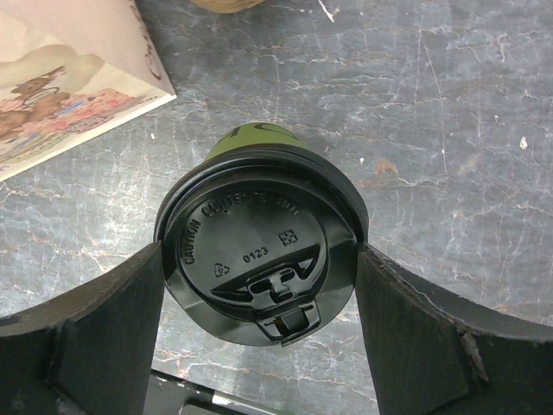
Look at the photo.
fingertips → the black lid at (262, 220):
0.017 meters
